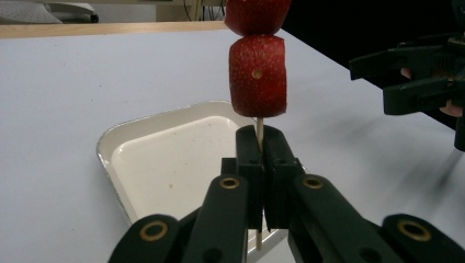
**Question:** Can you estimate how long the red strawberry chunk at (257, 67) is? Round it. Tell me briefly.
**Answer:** The actual length of the red strawberry chunk at (257, 67) is close to 3 centimetres.

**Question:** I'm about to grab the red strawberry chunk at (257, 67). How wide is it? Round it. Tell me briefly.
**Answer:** To grasp the red strawberry chunk at (257, 67), the gripper must open about 2 centimetres.

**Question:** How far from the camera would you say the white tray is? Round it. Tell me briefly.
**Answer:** Looking through the camera, the white tray is about 22 centimetres away.

